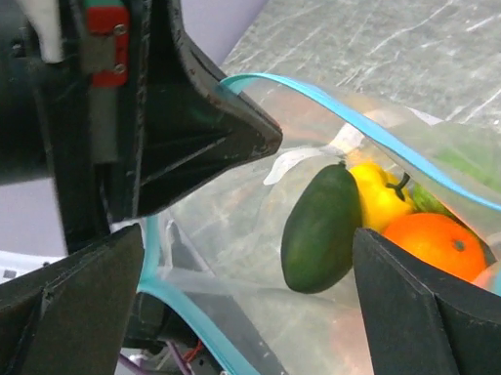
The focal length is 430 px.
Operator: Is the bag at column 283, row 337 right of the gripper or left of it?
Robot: right
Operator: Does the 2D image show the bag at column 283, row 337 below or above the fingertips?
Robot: below
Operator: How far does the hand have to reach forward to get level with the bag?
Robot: 7.0cm
